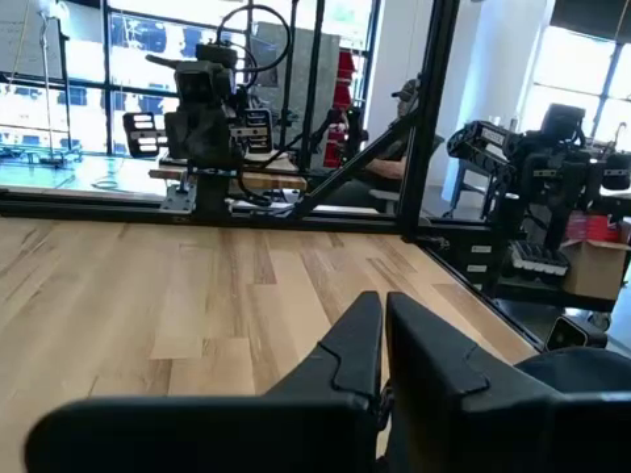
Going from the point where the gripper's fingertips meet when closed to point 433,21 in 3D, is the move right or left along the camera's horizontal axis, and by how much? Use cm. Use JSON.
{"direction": "right", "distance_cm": 18.3}

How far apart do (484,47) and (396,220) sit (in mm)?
4105

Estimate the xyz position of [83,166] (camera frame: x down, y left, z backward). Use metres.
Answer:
(-0.624, 2.051, -3.930)

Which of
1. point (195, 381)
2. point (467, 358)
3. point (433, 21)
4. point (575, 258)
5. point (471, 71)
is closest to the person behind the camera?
point (467, 358)

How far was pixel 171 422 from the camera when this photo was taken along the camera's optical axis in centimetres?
3.5

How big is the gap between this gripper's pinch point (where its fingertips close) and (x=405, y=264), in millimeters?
566

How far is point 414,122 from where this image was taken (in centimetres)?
76.2

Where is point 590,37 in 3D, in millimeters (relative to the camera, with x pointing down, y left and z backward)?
(-2098, -2896, -4250)

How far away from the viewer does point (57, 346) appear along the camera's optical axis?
1.291ft

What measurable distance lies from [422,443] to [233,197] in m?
0.749

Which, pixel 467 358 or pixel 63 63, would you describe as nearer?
pixel 467 358

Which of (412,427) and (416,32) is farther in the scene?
(416,32)

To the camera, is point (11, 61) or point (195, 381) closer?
point (195, 381)

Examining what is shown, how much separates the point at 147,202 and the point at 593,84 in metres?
5.116

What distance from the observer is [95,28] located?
3666 millimetres

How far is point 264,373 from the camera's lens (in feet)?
1.252

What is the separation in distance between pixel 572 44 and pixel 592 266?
10.449 ft

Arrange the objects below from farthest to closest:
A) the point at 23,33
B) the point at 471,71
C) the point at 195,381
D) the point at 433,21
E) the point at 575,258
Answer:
1. the point at 471,71
2. the point at 23,33
3. the point at 575,258
4. the point at 433,21
5. the point at 195,381

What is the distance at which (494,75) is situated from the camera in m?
4.098

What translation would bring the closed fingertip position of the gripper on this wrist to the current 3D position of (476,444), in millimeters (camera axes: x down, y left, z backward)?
(6, -1, 57)

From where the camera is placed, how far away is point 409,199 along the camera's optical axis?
0.798 metres

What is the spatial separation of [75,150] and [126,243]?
387.4cm

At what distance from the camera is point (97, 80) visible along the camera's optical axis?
379.1cm

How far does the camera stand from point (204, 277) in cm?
54.7

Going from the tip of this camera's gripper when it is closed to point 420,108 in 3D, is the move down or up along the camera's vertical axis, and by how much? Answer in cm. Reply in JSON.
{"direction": "up", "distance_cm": 25.0}

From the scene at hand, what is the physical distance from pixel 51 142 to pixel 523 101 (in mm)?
4334

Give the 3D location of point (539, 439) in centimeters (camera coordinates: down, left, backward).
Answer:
(1.9, -2.1, -3.7)
